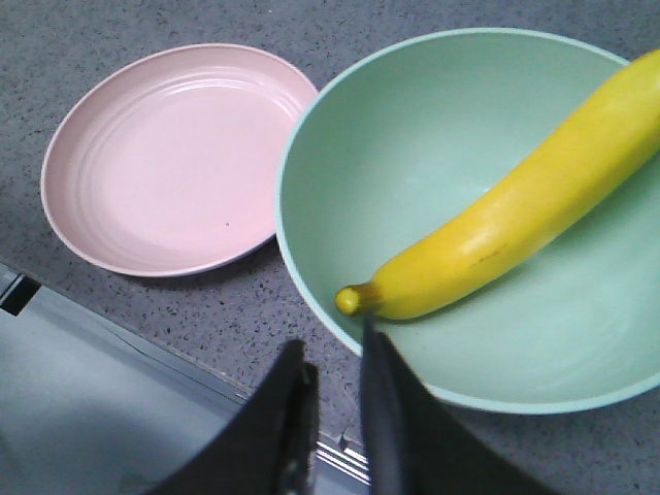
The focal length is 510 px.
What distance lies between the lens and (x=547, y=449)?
0.256m

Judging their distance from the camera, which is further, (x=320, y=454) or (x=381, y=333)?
(x=320, y=454)

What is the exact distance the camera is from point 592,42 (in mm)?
395

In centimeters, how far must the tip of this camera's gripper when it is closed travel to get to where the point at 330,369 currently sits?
17.6

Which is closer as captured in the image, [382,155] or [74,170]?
[382,155]

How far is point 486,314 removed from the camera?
0.283 meters

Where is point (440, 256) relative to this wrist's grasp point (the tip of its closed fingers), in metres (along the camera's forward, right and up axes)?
(0.145, 0.056, 0.021)

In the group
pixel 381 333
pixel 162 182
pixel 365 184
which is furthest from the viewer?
pixel 162 182

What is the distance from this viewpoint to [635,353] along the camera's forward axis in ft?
0.708

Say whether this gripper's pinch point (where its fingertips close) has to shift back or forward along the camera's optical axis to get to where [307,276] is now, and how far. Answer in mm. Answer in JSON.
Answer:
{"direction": "forward", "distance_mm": 106}

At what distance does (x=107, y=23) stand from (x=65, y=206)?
8.43 inches

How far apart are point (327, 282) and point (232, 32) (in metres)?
0.287

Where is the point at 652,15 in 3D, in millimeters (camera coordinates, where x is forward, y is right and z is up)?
(403, 257, 173)

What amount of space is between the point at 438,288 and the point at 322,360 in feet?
0.265

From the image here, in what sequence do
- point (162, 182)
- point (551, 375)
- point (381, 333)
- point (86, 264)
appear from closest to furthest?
point (381, 333) < point (551, 375) < point (86, 264) < point (162, 182)

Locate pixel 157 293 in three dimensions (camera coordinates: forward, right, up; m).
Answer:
(0.323, -0.107, -0.037)

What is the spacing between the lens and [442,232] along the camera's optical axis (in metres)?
0.271

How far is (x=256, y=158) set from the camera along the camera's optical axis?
0.363m

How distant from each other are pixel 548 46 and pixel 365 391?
23.6cm

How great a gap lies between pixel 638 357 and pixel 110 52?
0.445 meters

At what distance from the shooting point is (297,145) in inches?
9.85

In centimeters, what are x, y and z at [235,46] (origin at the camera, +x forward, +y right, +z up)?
(39.0, -6.9, 14.4)

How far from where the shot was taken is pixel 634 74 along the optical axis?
0.225 metres

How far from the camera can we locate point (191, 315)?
313 millimetres

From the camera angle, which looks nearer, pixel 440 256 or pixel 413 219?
pixel 440 256

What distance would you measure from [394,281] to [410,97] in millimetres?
108

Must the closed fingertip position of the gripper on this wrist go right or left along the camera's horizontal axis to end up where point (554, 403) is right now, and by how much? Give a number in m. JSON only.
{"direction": "right", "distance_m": 0.074}
